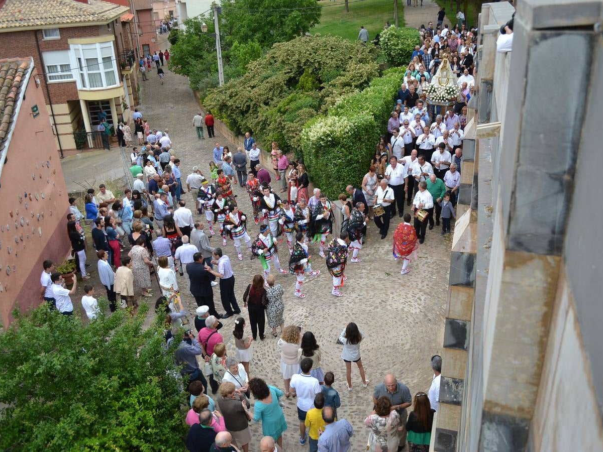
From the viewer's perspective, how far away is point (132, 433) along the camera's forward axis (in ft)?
24.5

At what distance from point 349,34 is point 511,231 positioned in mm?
45732

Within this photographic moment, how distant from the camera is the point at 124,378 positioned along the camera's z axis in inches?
309

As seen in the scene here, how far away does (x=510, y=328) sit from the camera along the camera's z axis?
9.02 ft

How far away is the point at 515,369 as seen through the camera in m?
2.83

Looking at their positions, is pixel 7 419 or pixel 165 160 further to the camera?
pixel 165 160

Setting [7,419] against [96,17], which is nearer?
[7,419]

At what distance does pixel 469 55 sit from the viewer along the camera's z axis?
74.3ft

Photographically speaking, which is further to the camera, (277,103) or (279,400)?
(277,103)

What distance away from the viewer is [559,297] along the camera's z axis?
252 cm

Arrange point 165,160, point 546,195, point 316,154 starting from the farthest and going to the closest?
point 165,160 > point 316,154 > point 546,195

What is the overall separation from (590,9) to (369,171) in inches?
579

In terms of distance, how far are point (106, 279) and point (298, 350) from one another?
5.18 meters

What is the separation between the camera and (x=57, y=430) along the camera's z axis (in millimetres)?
7047

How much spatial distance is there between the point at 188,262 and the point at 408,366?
525 cm

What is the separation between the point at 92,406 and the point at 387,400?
360 centimetres

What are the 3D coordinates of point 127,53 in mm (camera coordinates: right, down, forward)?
(-10817, -10729, 38418)

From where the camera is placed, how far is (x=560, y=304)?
250 cm

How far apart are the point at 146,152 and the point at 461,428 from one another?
59.7ft

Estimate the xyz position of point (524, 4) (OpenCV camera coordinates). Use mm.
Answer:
(948, -944, 2587)

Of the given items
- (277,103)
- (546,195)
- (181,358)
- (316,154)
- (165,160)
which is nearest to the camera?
(546,195)

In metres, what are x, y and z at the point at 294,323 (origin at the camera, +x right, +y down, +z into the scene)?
(-0.14, 1.94, 12.26)

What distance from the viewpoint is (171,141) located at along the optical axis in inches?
1104
